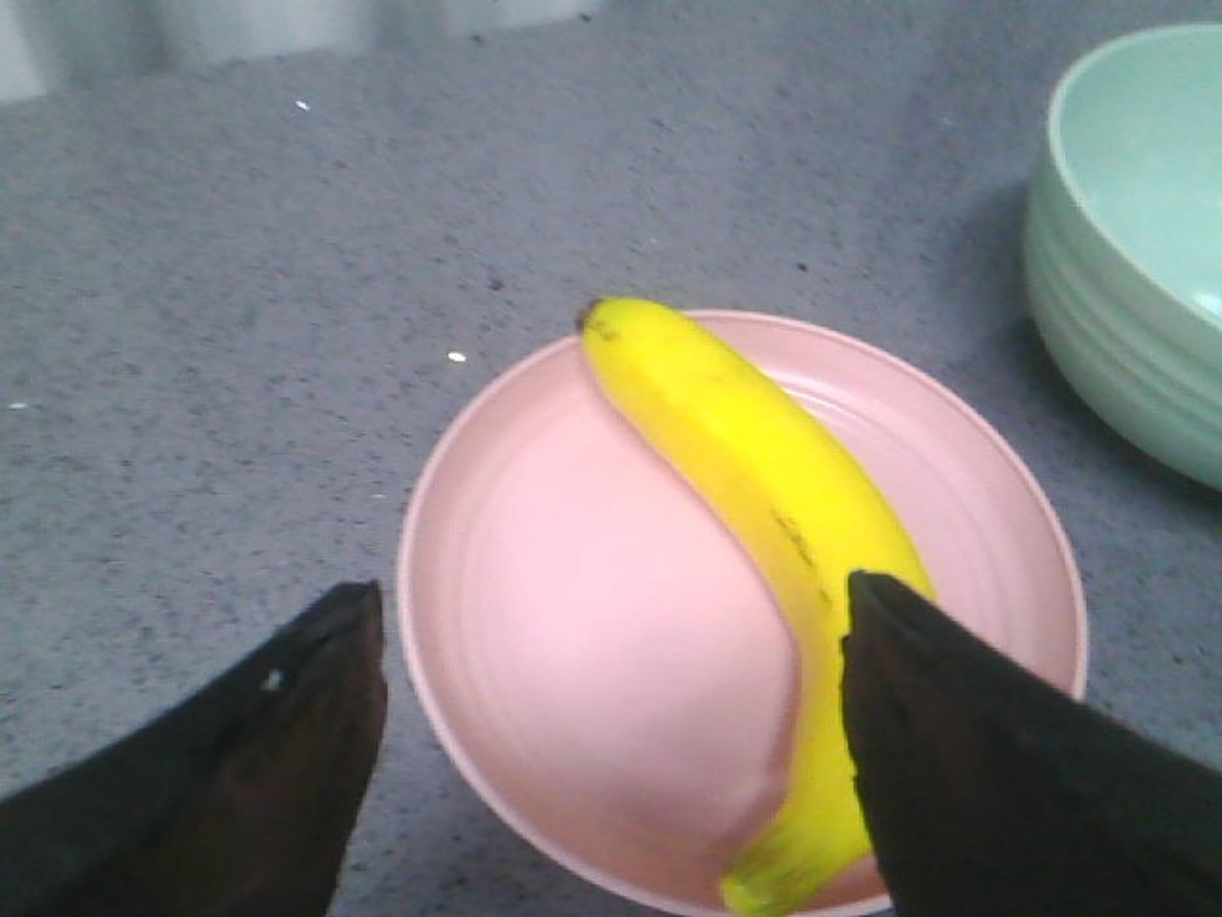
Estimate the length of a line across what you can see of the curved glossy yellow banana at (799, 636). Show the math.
True size ~ 15.2 cm
Endpoints: (725, 345), (856, 858)
Size in the image = sqrt((856 - 725)**2 + (858 - 345)**2) = 529 px
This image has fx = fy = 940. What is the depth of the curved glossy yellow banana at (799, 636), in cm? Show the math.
Distance from the camera = focal length * true size / size in the image = 940 * 15.2 / 529 = 27.0 cm
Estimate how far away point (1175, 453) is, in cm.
28.6
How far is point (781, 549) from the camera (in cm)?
26.9
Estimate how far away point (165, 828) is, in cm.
6.1
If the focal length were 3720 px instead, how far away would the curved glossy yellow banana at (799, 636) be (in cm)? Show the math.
Distance from the camera = focal length * true size / size in the image = 3720 * 15.2 / 529 = 106.9 cm
